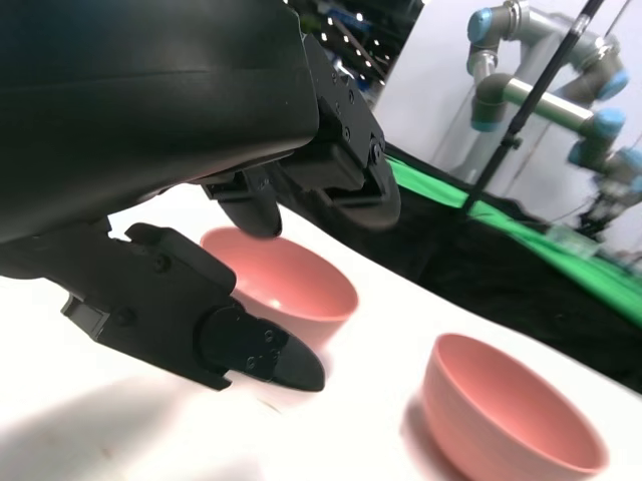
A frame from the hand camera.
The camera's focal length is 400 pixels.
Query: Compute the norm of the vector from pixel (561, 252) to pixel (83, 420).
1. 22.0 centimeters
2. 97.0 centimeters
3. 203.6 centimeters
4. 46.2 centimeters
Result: 2.
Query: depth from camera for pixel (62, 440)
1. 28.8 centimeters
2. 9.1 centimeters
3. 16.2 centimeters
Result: 3.
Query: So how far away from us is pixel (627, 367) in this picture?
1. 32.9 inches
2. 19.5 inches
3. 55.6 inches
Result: 1.
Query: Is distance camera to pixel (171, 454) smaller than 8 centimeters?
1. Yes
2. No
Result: 2.
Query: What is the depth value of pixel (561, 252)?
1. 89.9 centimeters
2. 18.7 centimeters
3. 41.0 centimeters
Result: 1.
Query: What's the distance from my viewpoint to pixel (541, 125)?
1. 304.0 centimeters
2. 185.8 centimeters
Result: 2.
